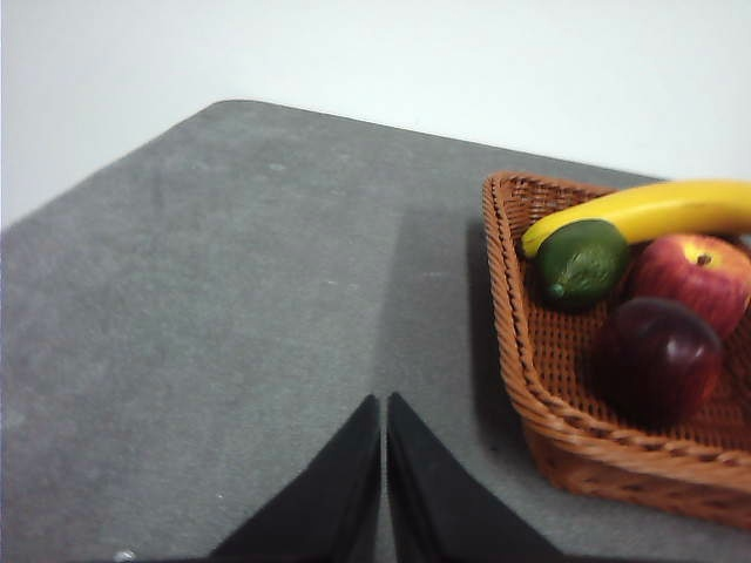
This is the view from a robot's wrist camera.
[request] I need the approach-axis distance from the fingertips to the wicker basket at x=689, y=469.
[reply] 5.9 cm.
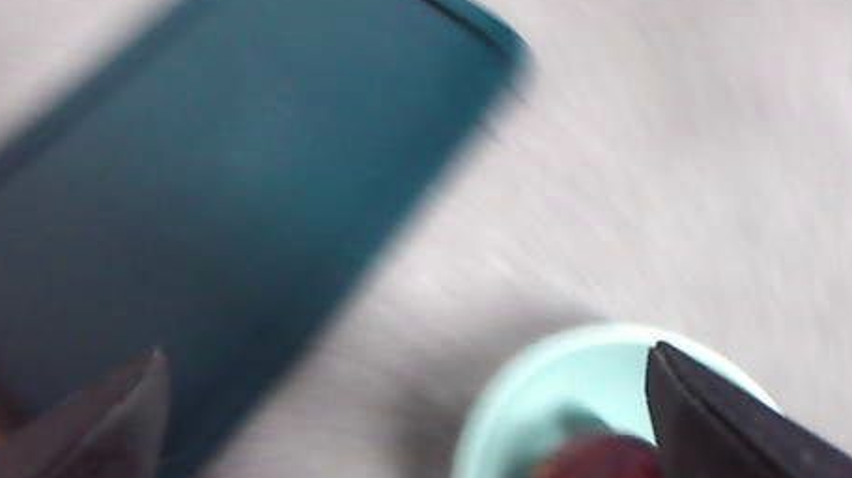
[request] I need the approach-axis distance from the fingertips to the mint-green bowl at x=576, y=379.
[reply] 18.9 cm.
